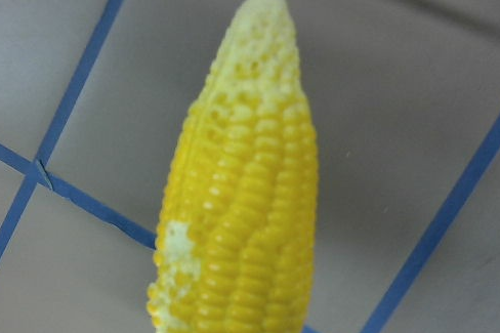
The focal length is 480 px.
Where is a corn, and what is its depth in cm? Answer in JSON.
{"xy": [228, 296], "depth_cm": 12.4}
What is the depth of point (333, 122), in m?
0.286
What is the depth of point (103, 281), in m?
0.321
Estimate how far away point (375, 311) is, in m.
0.290
